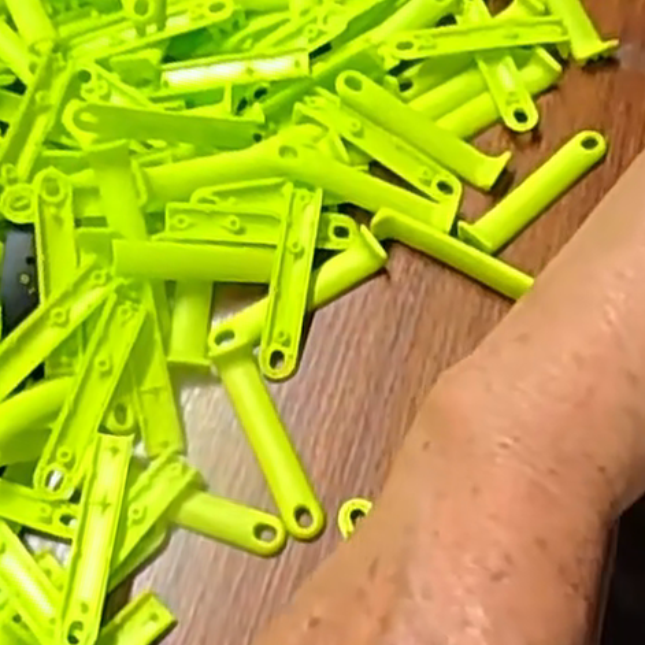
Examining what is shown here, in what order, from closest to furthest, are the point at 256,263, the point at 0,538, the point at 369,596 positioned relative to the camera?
the point at 369,596 → the point at 0,538 → the point at 256,263

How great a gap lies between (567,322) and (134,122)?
0.191 m

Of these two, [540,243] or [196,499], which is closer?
[196,499]

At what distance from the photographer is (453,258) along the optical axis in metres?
0.391

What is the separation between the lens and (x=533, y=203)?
1.327 feet

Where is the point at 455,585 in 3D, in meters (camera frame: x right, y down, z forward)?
(0.034, 0.067, 0.256)

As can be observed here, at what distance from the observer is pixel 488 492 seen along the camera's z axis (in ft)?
0.875

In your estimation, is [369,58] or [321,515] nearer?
[321,515]

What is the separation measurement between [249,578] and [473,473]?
0.369 ft

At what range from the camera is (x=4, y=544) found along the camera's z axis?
34.3cm

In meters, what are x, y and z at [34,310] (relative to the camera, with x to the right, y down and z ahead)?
(-0.103, -0.004, 0.357)

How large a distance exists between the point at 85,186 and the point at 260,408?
0.109 metres

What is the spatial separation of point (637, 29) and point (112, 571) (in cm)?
31.4

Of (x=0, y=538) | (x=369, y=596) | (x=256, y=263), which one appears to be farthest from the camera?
(x=256, y=263)

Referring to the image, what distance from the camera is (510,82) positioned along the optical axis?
422mm

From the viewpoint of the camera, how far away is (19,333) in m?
0.355

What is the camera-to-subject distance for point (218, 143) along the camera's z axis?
1.315 feet

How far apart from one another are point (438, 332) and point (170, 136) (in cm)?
13.0

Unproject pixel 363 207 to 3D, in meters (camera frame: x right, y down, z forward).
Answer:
(0.016, -0.046, 0.399)

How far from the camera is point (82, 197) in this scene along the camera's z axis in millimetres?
382

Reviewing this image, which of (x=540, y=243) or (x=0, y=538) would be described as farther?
(x=540, y=243)

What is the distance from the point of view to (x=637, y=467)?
272 mm

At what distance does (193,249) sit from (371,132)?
0.298ft
